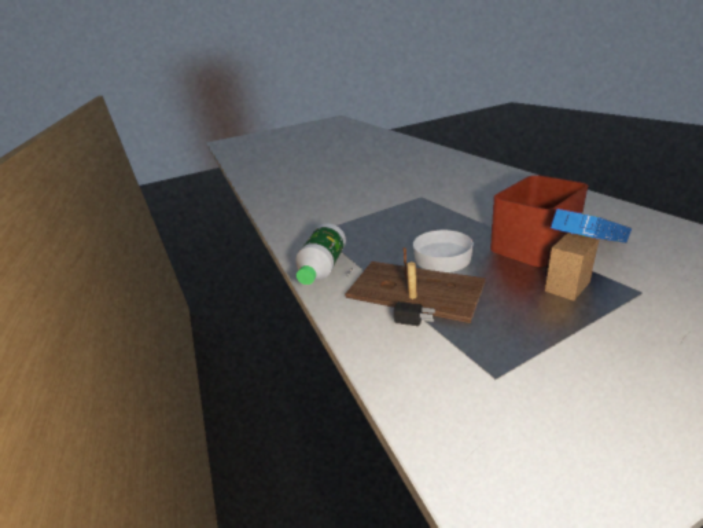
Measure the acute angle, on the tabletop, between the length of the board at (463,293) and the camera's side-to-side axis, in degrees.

27

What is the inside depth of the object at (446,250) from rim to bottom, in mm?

24

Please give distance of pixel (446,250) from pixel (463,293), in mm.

137

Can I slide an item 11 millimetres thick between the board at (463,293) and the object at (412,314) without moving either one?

no

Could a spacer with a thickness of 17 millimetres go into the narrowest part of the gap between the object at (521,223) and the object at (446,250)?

yes

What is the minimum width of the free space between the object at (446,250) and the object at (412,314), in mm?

120

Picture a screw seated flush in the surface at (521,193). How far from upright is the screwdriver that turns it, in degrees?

89

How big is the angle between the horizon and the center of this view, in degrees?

30

